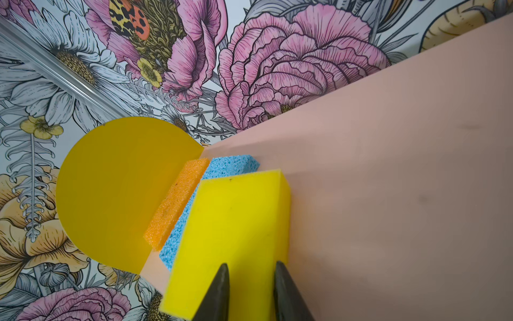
Suppose scene points in front of the lens get negative z values. Which object's z is the maximum of the two, the blue sponge at (232,165) or the yellow sponge at (236,232)?
Answer:
The yellow sponge.
If objects in the photo were listed from top to bottom, which of the yellow sponge at (236,232) or the blue sponge at (232,165) would come earlier?
Answer:
The blue sponge.
